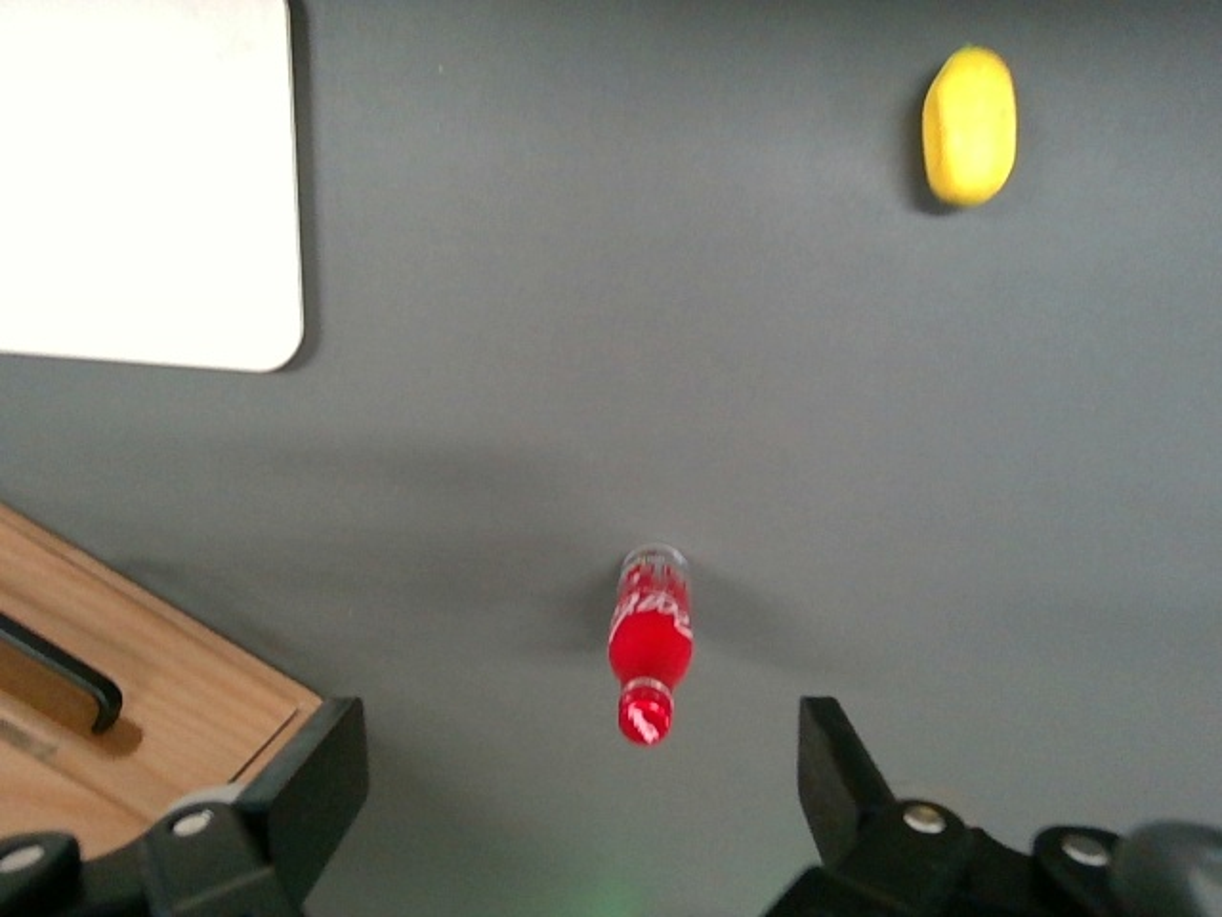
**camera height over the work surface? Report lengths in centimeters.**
51.2 cm.

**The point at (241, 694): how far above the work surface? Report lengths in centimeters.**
4.4 cm.

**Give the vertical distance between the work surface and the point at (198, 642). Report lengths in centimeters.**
2.0 cm.

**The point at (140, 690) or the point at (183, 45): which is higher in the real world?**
The point at (140, 690).

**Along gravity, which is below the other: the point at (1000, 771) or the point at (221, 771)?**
The point at (1000, 771).

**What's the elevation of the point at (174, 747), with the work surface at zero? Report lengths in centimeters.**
11.3 cm.

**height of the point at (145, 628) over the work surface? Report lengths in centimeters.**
3.6 cm.

